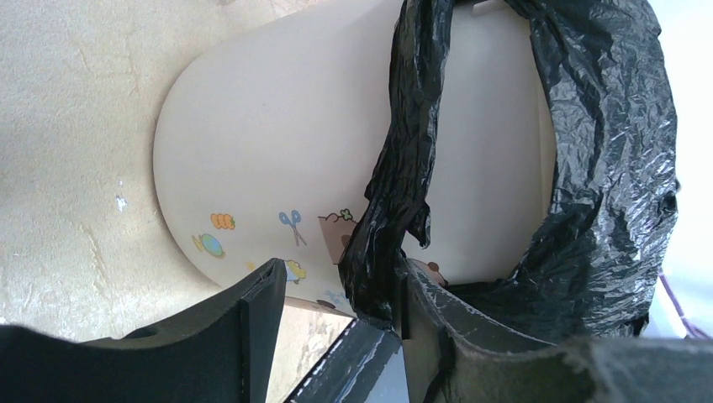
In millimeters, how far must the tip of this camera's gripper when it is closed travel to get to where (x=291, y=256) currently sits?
48

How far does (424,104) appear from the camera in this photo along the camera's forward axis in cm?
12.3

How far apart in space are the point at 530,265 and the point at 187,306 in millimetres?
230

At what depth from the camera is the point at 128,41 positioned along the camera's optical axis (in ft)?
0.730

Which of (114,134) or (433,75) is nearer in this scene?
(433,75)

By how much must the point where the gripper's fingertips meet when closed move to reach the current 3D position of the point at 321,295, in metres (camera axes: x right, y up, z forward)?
(-0.014, -0.023, 0.043)

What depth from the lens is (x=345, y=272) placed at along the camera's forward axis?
0.486 ft

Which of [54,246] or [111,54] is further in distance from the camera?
[111,54]

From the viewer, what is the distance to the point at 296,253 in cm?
18.3

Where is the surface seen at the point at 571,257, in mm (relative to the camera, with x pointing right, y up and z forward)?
(72, -18, 124)

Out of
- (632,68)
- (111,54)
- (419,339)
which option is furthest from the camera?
(111,54)

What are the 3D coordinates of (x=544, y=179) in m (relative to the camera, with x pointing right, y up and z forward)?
(0.063, 0.009, 0.124)

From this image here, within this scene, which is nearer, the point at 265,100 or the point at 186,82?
the point at 265,100

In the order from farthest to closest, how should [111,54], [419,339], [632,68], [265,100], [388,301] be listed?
[111,54], [265,100], [388,301], [632,68], [419,339]

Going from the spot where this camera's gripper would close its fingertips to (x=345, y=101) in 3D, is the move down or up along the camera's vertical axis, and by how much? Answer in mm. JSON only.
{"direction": "up", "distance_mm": 69}

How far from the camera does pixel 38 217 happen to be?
180mm

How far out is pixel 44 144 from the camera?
0.184m

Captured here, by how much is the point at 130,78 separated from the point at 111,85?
0.014 meters

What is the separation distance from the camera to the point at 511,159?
126 mm

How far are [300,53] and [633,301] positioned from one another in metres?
0.170

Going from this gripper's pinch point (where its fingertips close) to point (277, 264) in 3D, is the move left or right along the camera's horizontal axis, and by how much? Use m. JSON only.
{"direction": "left", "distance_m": 0.024}

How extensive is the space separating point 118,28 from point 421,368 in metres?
0.255

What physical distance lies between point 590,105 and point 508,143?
1.07 inches

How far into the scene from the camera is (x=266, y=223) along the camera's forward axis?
0.184m

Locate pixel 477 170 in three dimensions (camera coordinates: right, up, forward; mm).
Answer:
(41, 12, 130)

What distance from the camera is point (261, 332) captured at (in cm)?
10.8
